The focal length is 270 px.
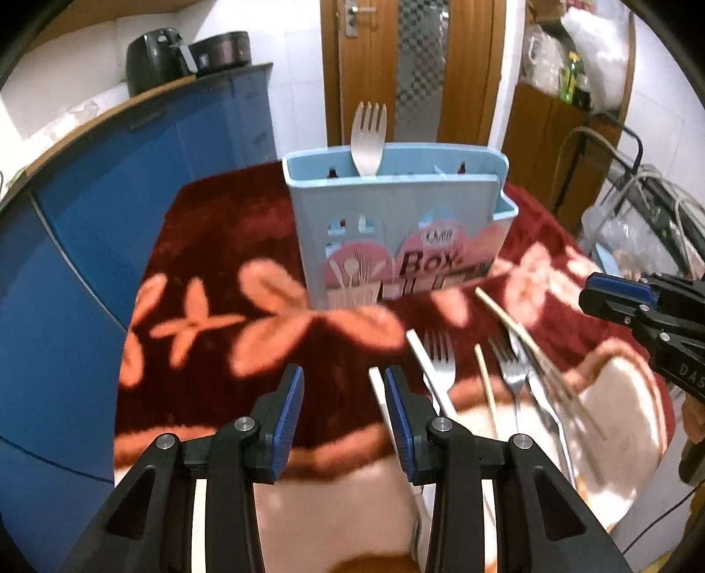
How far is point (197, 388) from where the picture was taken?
0.178 m

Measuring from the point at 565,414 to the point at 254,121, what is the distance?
54.74 inches

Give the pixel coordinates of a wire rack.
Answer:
(639, 185)

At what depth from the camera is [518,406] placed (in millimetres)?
163

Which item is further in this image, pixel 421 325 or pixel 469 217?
pixel 421 325

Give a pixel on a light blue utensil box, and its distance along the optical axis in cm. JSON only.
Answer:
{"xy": [397, 229], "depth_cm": 17.5}

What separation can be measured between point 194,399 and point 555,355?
301 millimetres

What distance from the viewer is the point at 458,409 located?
0.552 feet

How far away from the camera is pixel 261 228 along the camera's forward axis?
0.296 metres

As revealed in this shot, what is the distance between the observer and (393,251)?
0.620 feet

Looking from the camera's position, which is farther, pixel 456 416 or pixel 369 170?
pixel 369 170

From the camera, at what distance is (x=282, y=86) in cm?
103.4

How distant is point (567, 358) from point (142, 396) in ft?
1.222

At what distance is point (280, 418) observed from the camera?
0.080m

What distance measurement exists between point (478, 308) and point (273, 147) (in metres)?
1.460

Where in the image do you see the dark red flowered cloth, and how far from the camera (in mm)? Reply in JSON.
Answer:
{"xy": [220, 229], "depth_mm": 300}

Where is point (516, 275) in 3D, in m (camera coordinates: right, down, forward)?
(0.180, -0.028, 0.247)

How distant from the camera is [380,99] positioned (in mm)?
898

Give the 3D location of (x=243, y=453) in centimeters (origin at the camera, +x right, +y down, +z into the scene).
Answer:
(-2.9, 4.3, 6.5)

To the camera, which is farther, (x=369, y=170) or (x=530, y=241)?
(x=530, y=241)
